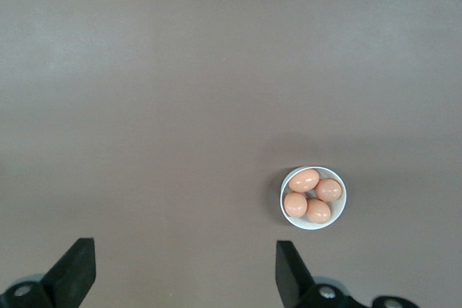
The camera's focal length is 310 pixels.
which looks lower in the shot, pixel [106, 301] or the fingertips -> In the shot, pixel [106, 301] appears lower than the fingertips.
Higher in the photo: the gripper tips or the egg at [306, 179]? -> In the photo, the egg at [306, 179] appears higher than the gripper tips.
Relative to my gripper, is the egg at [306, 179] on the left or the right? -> Right, I think.
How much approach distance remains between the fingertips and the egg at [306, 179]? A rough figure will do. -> 15 inches more.
